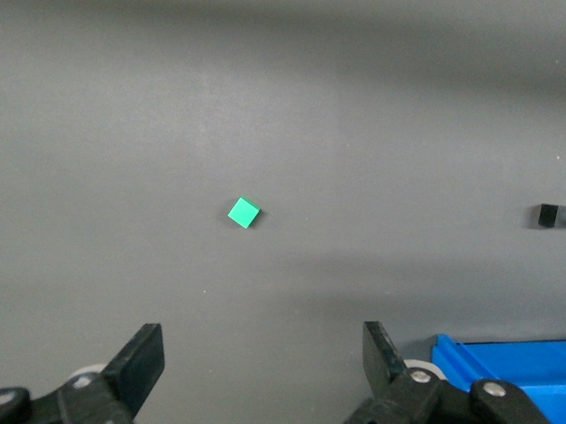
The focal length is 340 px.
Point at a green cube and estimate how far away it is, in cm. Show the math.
Location: (243, 213)
Endpoints: (236, 223), (251, 202)
Apparent size = √((251 − 236)² + (223 − 202)²) = 26 px
Actual size ≈ 4.2 cm
Distance = focal length × actual size / apparent size = 340 × 4.2 / 26 = 54.9 cm
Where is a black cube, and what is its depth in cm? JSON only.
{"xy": [548, 215], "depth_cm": 56.8}
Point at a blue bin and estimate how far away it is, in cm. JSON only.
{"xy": [500, 362], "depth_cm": 53.4}
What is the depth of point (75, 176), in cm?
54.9
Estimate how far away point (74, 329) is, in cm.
57.4
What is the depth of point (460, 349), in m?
0.55
